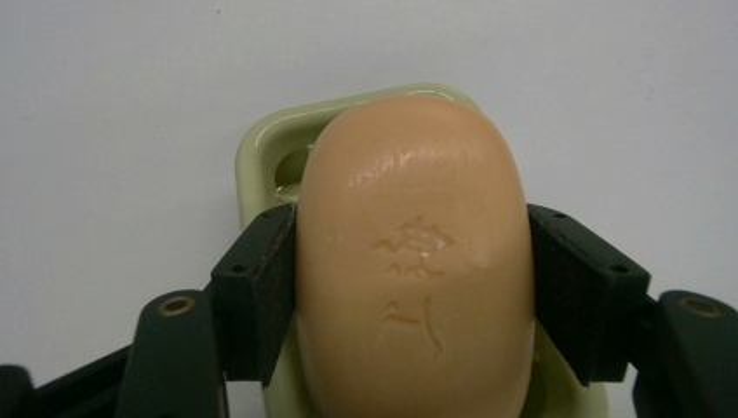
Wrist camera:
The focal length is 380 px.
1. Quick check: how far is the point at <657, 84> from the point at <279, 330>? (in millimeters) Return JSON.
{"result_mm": 197}
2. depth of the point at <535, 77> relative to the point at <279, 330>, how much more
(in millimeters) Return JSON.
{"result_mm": 96}
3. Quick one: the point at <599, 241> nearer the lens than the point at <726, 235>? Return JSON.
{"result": true}
